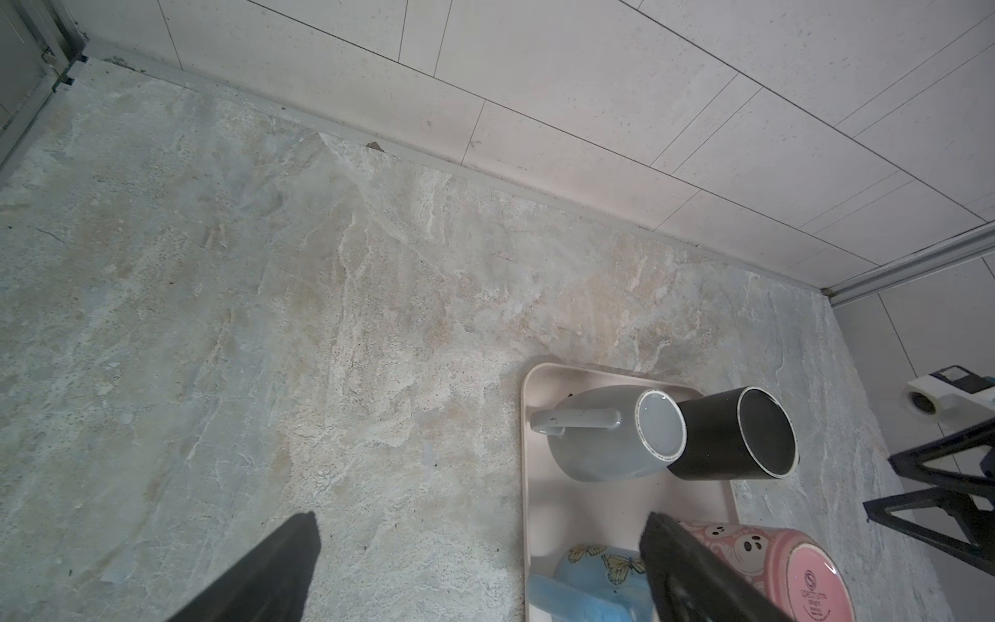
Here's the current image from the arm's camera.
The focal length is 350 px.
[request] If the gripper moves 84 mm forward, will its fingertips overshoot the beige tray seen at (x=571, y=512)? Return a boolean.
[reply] false
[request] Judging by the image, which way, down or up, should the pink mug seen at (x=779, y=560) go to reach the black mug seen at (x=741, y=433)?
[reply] up
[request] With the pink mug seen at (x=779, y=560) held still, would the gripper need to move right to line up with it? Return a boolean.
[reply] true
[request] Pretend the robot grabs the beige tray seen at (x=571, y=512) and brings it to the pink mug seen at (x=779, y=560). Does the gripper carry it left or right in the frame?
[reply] right
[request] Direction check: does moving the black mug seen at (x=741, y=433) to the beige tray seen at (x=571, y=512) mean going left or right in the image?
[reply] left
